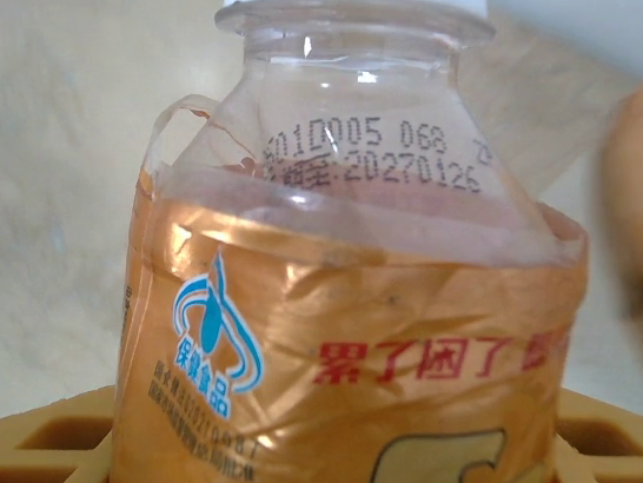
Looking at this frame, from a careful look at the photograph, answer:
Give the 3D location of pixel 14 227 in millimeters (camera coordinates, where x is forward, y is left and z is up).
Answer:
(411, 272, 12)

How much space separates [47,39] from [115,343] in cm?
32.9

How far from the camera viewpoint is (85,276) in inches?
15.87

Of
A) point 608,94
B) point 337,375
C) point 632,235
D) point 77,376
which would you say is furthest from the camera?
point 608,94

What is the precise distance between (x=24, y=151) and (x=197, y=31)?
0.213 m

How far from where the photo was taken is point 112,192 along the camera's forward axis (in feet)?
1.405

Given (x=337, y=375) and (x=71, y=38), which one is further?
(x=71, y=38)

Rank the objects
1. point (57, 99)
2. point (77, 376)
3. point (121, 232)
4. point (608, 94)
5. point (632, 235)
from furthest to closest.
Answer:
point (608, 94)
point (57, 99)
point (121, 232)
point (77, 376)
point (632, 235)

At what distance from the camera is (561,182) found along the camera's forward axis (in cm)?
46.8

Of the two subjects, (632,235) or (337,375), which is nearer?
(337,375)

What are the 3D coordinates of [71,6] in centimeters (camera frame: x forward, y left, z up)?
(49.2, 27.2, 25.5)

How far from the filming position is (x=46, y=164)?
43.2 cm

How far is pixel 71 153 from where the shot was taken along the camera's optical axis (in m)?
0.438

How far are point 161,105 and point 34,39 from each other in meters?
0.158

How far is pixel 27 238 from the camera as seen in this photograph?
409 mm

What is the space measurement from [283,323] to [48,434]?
42 mm

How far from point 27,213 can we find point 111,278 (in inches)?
3.97

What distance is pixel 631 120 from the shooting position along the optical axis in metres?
0.201

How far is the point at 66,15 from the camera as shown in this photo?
48.7cm

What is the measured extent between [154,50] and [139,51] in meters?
0.016

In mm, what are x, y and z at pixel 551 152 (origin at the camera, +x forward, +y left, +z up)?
(479, -242, 94)

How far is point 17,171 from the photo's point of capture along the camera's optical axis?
42.8cm
